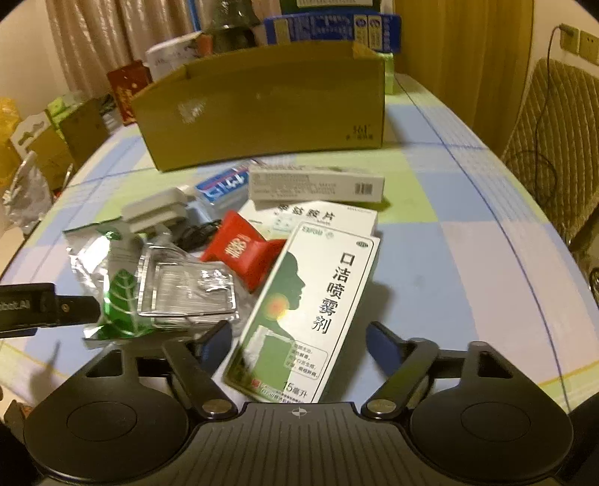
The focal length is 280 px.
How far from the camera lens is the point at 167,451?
0.040 meters

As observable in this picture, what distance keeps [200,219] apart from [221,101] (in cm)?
15.1

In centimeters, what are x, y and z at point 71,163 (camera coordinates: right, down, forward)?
(-99.7, -41.6, 87.4)

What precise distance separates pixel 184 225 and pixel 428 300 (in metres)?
0.248

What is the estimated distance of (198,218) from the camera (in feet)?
0.950

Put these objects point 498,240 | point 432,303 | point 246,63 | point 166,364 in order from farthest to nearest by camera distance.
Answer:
point 246,63 → point 498,240 → point 432,303 → point 166,364

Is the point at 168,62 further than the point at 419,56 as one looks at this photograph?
No

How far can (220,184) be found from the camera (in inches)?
10.79

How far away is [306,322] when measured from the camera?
0.155 m

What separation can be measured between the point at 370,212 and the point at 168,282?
0.174 m

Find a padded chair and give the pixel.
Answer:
[554,142]

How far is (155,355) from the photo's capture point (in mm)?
78

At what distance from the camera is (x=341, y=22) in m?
0.400

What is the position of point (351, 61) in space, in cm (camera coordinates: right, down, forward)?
(5.9, -22.4, 25.6)

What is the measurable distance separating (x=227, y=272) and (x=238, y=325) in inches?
1.53

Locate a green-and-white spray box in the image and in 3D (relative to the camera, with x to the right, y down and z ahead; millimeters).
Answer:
[311,310], at (7, 29, 157)

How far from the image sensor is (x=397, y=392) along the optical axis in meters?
0.063

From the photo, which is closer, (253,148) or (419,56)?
(253,148)

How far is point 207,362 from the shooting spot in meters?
0.097
